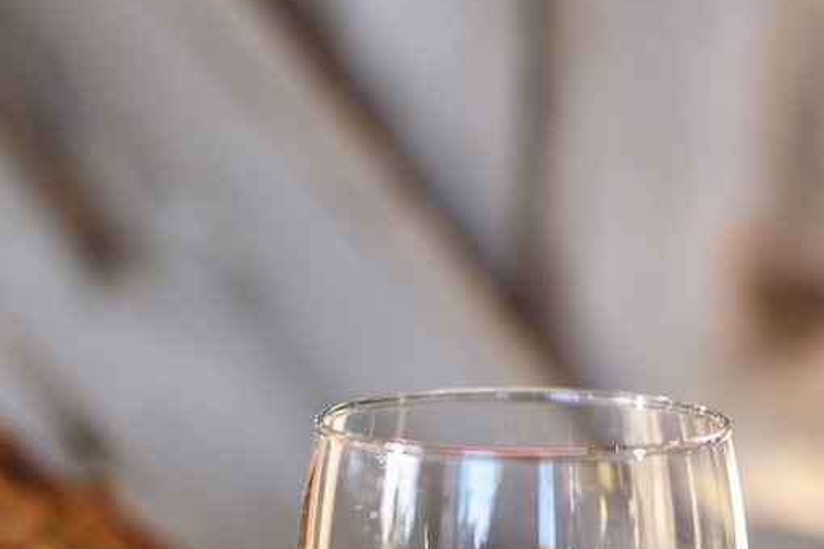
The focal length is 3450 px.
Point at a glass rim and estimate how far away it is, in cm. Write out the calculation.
Location: (527, 448)
Edges: (314, 419), (729, 427)
Size in the image = sqrt((729 - 314)^2 + (427 - 419)^2) = 415 px
Real size: about 6.8 cm
Depth = focal length * real size / size in the image = 3450 * 6.8 / 415 = 56.5 cm
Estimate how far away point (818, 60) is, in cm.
81.9
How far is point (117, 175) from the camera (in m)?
0.851
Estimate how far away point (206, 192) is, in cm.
84.5
